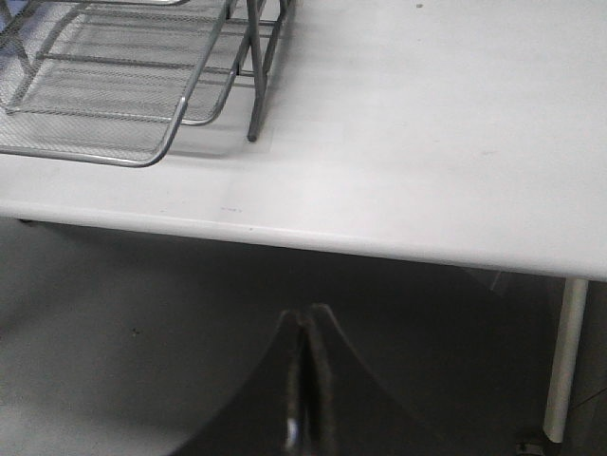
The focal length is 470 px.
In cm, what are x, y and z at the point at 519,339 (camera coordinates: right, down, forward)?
(50.9, 28.5, 109.6)

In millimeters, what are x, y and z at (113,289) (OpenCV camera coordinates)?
(-501, 193, 1256)

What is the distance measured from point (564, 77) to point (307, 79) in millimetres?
295

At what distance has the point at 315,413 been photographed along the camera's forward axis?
0.09 metres

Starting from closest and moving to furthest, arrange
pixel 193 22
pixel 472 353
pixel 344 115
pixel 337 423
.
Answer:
pixel 337 423 < pixel 344 115 < pixel 193 22 < pixel 472 353

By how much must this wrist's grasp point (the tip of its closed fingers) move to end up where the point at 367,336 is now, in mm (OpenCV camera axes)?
(157, 253, 1000)

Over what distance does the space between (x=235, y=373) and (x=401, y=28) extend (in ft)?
2.78

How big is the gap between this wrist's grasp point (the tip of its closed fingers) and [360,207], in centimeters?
33.6

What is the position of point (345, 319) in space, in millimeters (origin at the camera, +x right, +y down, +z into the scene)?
(111, 251, 1148)

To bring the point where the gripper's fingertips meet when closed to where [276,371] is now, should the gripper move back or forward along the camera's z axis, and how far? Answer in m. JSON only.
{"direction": "back", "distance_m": 0.033}

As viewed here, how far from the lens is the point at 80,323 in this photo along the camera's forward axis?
3.973 ft

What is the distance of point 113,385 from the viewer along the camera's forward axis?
1.12m

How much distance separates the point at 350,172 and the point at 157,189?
0.634ft

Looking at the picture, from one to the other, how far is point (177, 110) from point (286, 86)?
8.45 inches

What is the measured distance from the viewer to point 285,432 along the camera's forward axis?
0.214ft

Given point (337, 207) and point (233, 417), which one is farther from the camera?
point (337, 207)

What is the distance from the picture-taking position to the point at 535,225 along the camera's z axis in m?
0.43

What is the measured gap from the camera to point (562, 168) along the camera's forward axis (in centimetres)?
46.4

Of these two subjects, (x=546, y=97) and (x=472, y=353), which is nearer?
(x=546, y=97)

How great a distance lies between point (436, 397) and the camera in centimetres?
103.4

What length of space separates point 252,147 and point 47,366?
0.97 m

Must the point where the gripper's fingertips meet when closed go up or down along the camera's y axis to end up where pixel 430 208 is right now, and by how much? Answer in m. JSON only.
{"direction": "up", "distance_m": 0.040}

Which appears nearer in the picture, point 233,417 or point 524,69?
point 233,417

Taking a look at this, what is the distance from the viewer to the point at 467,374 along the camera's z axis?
1.06m

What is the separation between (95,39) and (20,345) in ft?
3.00

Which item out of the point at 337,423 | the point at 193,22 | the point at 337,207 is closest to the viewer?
the point at 337,423

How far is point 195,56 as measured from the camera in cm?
58.4
